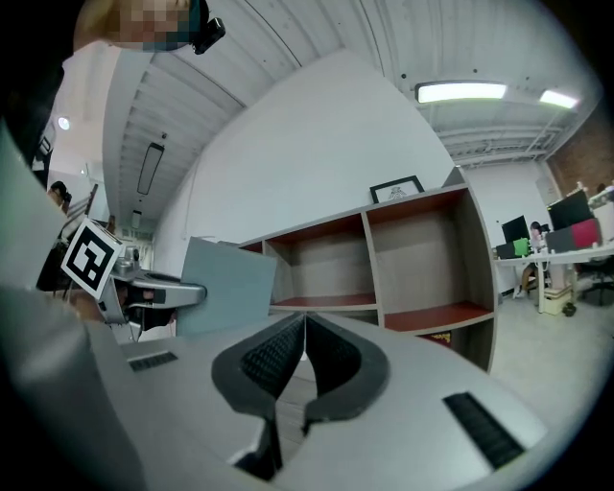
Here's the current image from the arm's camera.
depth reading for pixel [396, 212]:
333 millimetres
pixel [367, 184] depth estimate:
447 millimetres
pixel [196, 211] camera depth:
1160 millimetres
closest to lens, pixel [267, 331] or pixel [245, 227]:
Pixel [267, 331]
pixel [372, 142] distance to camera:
454 millimetres
